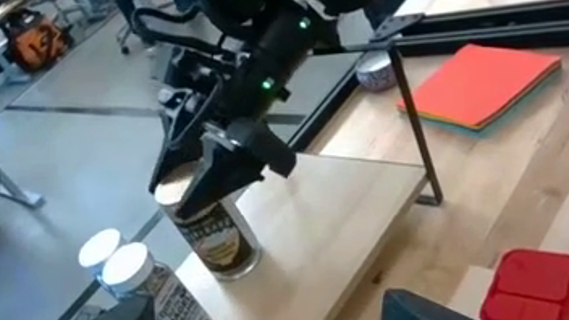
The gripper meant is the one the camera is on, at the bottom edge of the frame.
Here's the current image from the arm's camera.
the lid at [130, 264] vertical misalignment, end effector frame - down 0.122 meters
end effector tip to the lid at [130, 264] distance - 0.331 meters
